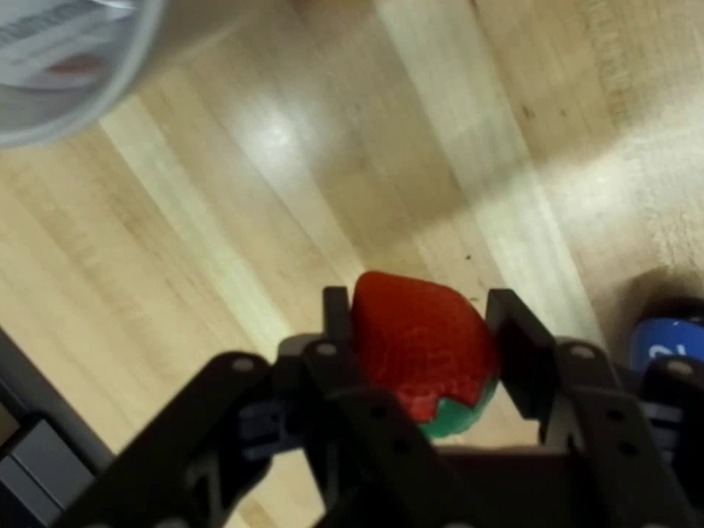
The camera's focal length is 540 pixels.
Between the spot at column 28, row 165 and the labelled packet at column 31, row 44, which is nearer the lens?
The labelled packet at column 31, row 44
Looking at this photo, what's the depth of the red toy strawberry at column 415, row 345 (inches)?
Around 5.7 inches
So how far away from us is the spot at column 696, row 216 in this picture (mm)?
Around 191 millimetres
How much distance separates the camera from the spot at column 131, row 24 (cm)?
Around 7.7 centimetres
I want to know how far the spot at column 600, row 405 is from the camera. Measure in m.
Around 0.100 metres
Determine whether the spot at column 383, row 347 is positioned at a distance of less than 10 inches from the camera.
Yes
